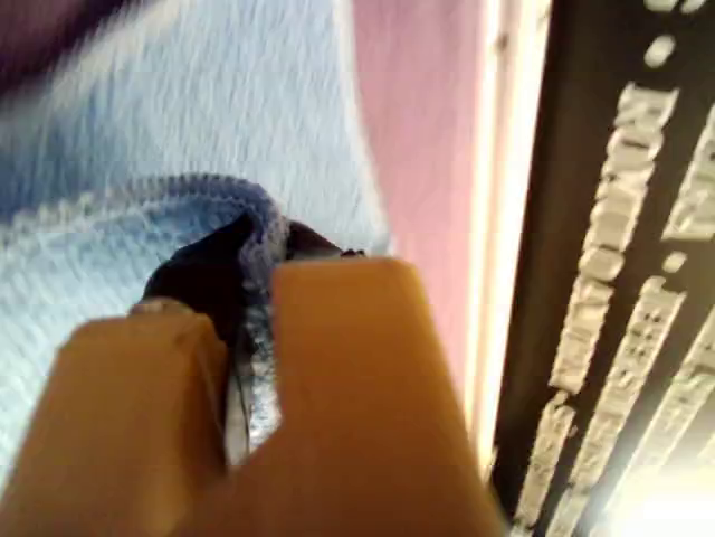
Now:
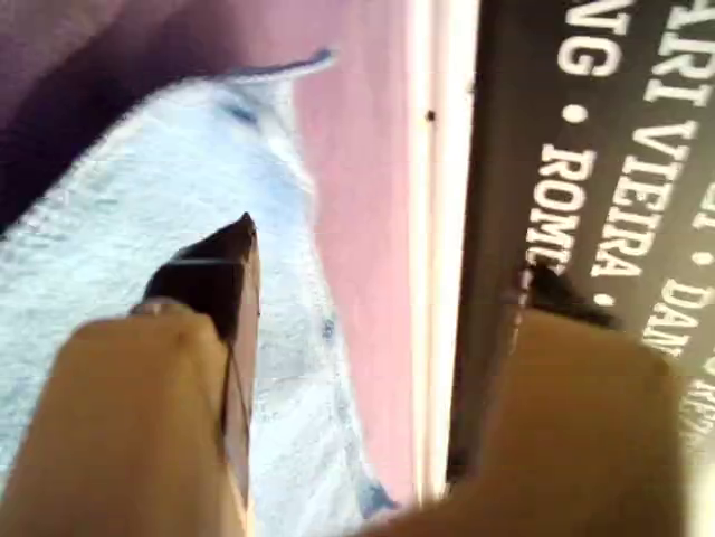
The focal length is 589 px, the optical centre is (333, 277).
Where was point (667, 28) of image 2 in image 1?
out of view
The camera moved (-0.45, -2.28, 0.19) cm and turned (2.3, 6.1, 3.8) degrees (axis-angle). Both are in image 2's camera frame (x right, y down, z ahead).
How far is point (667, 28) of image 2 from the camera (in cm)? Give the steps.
Same point in image 1: out of view, so can't triangulate
Estimated depth ≈ 25.7 cm
